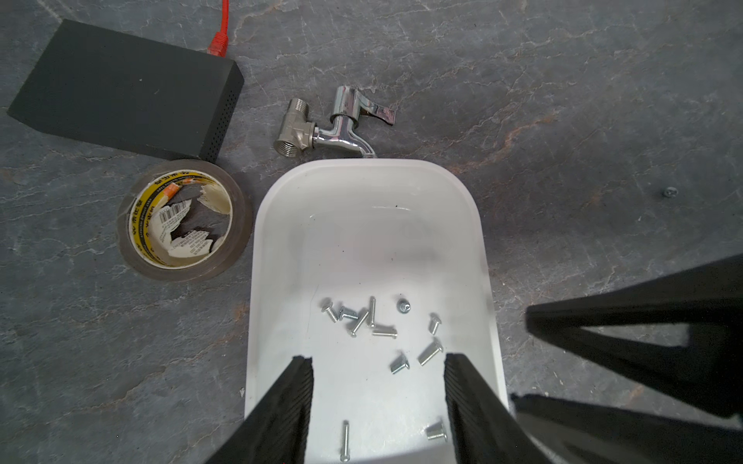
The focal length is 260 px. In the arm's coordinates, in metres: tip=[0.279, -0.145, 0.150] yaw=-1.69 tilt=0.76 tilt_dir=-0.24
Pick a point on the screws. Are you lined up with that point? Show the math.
Screws: at (372, 321)
Spot straight below the gripper: (356, 333)
Offset right in the image ≈ 0.013 m
Offset up in the image ≈ 0.009 m
Image right, in the arm's axes = (cos(yaw), sin(yaw)) = (cos(-1.69), sin(-1.69)) = (-0.119, -0.993)
Image up, in the arm's axes = (-sin(yaw), cos(yaw)) = (0.993, -0.119)
Move = offset right × image right + offset up × image up = 0.013 × (-0.119, -0.993) + 0.009 × (0.993, -0.119) = (0.007, -0.014) m
New position = tip + move = (0.279, -0.145) + (0.007, -0.014) = (0.286, -0.159) m
Length of the move = √(0.007² + (-0.014)²) = 0.016 m
Lined up (within 0.02 m)? 0.016 < 0.02, so yes
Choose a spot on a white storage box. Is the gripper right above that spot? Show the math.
White storage box: at (362, 240)
Spot straight below the gripper: (356, 333)
Offset right in the image ≈ 0.004 m
Offset up in the image ≈ 0.077 m
Image right, in the arm's axes = (cos(yaw), sin(yaw)) = (cos(-1.69), sin(-1.69)) = (-0.119, -0.993)
Image up, in the arm's axes = (-sin(yaw), cos(yaw)) = (0.993, -0.119)
Move = offset right × image right + offset up × image up = 0.004 × (-0.119, -0.993) + 0.077 × (0.993, -0.119) = (0.076, -0.013) m
New position = tip + move = (0.279, -0.145) + (0.076, -0.013) = (0.355, -0.158) m
Length of the move = √(0.076² + (-0.013)²) = 0.077 m
Lined up (within 0.02 m)? 0.077 ≥ 0.02, so no
